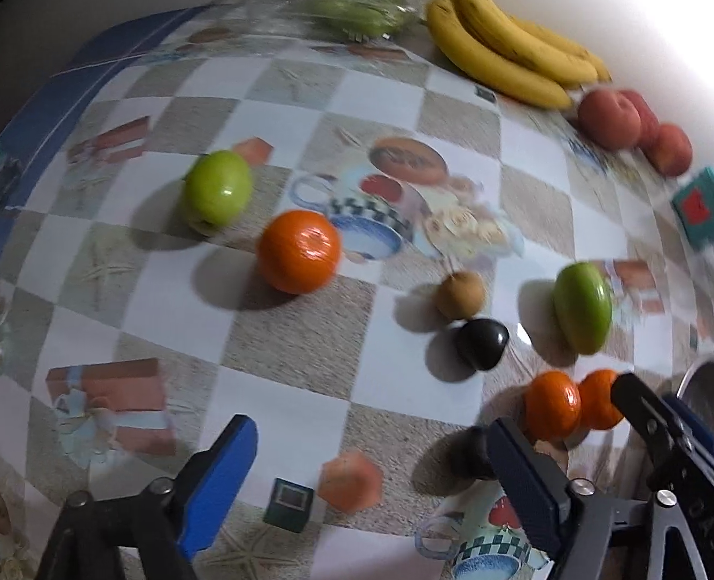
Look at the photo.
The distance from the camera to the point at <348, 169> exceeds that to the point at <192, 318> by 4.2 cm.
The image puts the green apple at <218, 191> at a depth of 14.8 cm.
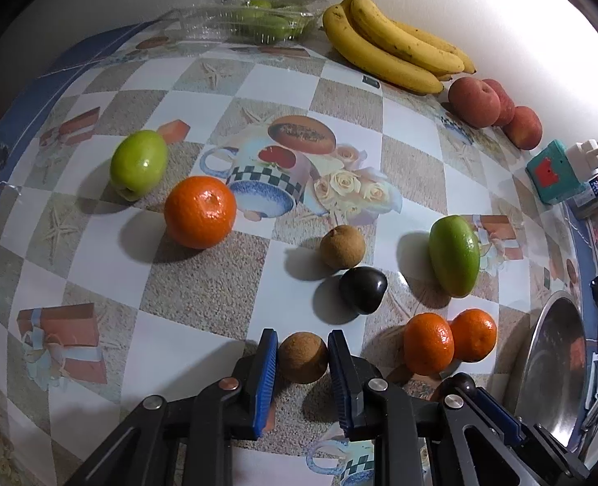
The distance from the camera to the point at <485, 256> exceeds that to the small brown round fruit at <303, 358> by 7.4 cm.
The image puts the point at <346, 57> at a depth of 23.9 cm.
